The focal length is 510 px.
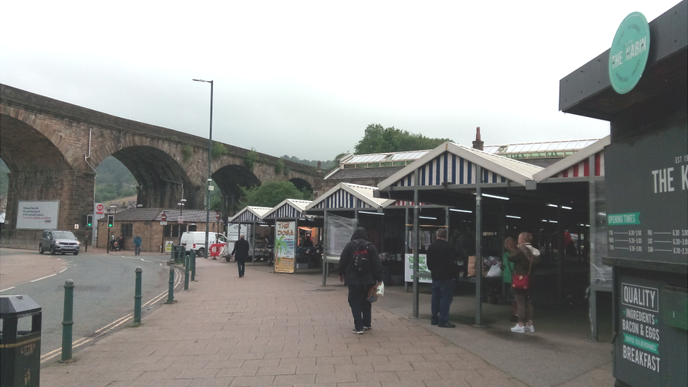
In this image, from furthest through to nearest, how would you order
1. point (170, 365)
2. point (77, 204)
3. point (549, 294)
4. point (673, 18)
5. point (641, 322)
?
point (77, 204) > point (549, 294) > point (170, 365) > point (641, 322) > point (673, 18)

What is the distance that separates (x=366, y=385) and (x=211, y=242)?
32543 mm

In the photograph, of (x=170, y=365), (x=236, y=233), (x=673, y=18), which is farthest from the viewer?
(x=236, y=233)

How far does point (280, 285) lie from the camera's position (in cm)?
1548

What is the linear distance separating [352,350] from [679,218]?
4.51 meters

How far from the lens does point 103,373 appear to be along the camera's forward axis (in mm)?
5906

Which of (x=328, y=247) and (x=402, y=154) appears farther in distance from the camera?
(x=402, y=154)

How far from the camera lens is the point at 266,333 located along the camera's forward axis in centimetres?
802

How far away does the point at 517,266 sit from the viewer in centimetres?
795

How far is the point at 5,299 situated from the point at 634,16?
16.2 feet

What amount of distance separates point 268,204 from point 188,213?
8869 millimetres

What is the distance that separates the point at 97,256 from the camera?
34219mm

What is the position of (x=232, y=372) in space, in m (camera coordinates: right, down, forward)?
(-1.27, 2.03, 5.81)

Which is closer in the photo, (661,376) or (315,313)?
(661,376)

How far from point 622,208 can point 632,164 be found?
0.33m

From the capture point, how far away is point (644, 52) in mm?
3264

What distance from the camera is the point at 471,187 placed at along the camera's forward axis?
869cm

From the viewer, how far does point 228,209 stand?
216 ft

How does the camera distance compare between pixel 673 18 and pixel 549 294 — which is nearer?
pixel 673 18

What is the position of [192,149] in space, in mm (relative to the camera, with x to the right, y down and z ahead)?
(-14865, -4277, 50156)

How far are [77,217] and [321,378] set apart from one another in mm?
41204

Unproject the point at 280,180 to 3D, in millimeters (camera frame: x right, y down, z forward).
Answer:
(-7822, -1642, 62844)

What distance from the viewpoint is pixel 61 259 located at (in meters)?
30.0
